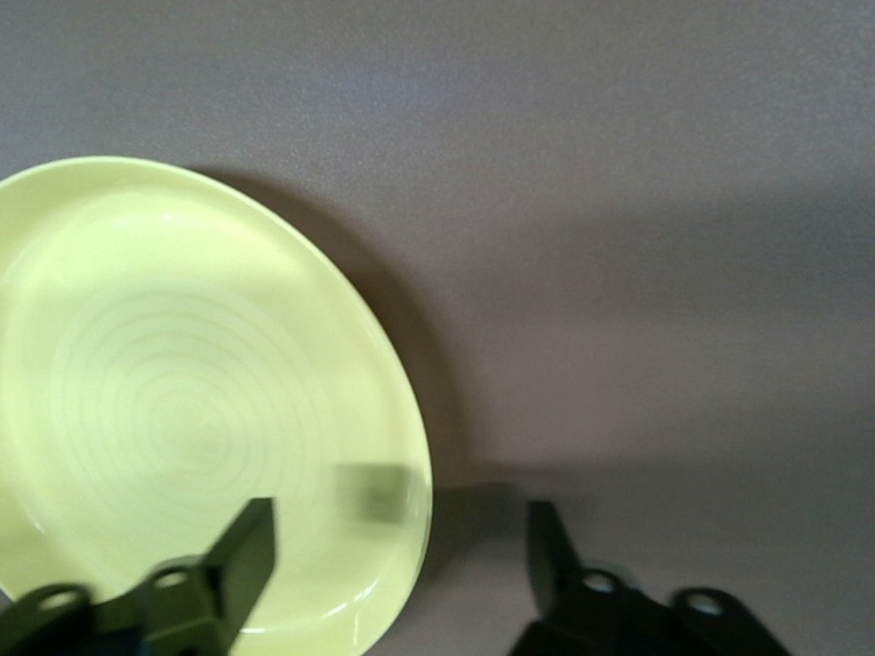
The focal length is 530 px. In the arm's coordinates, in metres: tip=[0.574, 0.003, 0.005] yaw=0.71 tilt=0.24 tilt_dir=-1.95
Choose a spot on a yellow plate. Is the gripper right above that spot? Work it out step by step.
Yellow plate: pixel (196, 368)
Where the gripper would land: (406, 522)
Offset right in the picture ≈ -0.072 m
Offset up in the picture ≈ 0.045 m
Picture right, in the arm's axes = (cos(yaw), sin(yaw)) = (cos(0.71), sin(0.71)) = (0.758, 0.652)
Picture up, in the arm's axes = (-sin(yaw), cos(yaw)) = (-0.652, 0.758)
Move = offset right · picture right + offset up · picture up = -0.072 · (0.758, 0.652) + 0.045 · (-0.652, 0.758) = (-0.084, -0.013) m
New position = tip + move = (0.574, 0.003) + (-0.084, -0.013) = (0.490, -0.010) m
Distance to move = √((-0.084)² + (-0.013)²) = 0.085 m
Lined up (within 0.02 m)? 0.085 ≥ 0.02, so no
